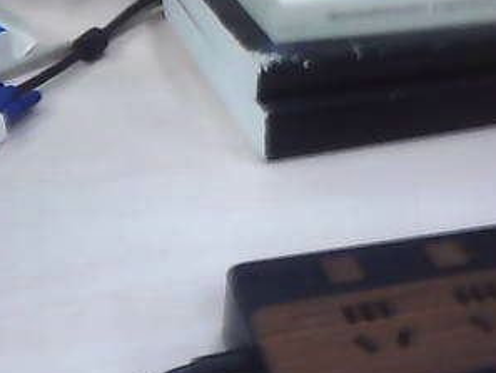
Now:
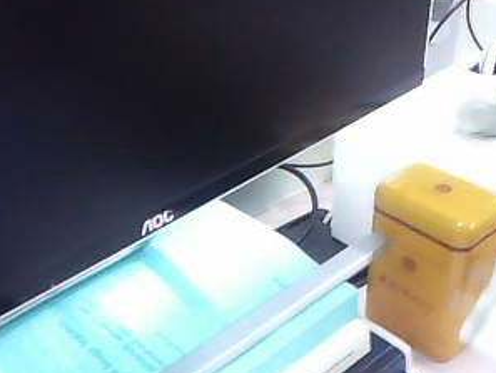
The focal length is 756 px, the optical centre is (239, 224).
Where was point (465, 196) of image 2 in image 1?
out of view
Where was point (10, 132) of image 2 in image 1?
out of view
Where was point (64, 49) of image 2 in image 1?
out of view
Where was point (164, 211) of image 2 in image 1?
out of view
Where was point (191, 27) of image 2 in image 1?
out of view
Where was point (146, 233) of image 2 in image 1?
out of view
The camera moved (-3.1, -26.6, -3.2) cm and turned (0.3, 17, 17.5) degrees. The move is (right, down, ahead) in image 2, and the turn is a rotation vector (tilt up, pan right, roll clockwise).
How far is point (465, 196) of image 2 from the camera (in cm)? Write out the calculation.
In image 1: out of view, so can't triangulate
Depth ≈ 53.3 cm
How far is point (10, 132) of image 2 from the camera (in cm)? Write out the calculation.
In image 1: out of view, so can't triangulate
Depth ≈ 34.4 cm
